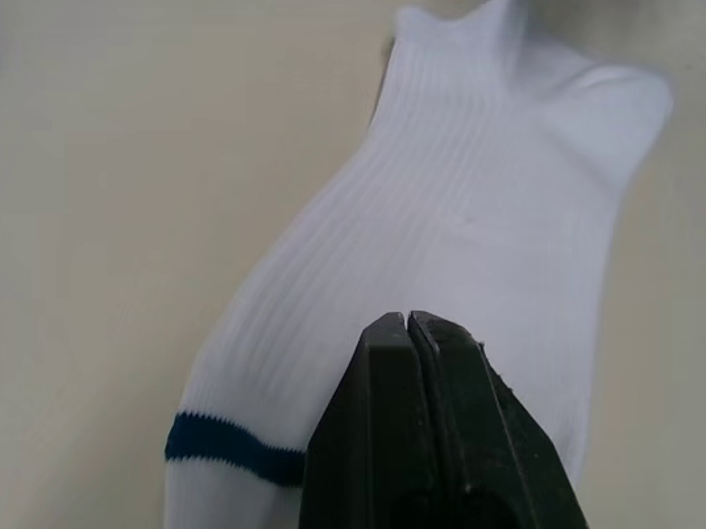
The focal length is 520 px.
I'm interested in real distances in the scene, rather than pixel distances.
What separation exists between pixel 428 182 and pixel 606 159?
63 millimetres

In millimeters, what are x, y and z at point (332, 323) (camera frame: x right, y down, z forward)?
(-4, 13, 113)

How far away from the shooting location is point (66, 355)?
0.116 m

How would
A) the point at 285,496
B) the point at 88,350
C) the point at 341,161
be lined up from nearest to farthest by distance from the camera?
the point at 285,496, the point at 88,350, the point at 341,161

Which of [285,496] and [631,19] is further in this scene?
[631,19]

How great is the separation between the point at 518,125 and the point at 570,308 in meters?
0.067

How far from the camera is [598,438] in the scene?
11.2cm

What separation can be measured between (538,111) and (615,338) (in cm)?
8.3

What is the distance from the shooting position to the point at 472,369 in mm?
69

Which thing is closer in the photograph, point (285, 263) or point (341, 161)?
point (285, 263)

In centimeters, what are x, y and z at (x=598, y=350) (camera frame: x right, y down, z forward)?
(6.0, 2.1, 12.6)

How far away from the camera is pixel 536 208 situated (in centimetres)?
14.7

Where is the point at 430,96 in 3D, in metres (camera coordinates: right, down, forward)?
(0.026, -0.056, 0.173)

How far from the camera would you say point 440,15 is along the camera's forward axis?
0.213m

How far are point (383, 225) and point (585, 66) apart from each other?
0.120 metres

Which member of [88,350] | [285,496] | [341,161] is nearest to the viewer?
[285,496]

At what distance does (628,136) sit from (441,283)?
0.324ft

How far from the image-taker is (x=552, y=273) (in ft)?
0.444

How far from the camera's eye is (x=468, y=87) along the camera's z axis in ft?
0.582

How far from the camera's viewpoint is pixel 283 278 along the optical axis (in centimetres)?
11.8

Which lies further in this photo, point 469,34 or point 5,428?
point 469,34

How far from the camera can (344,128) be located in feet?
0.546

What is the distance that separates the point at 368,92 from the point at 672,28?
15.0 centimetres
